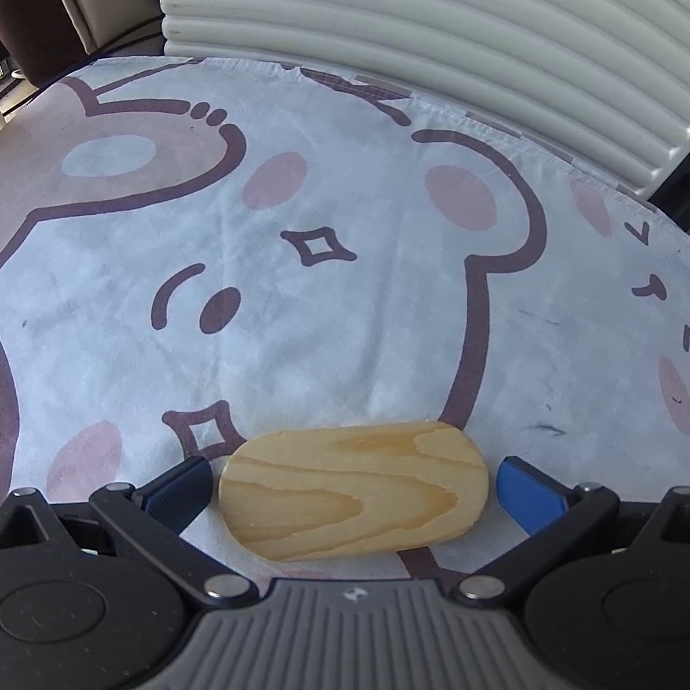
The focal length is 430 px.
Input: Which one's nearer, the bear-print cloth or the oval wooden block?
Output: the oval wooden block
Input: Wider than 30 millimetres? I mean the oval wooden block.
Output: yes
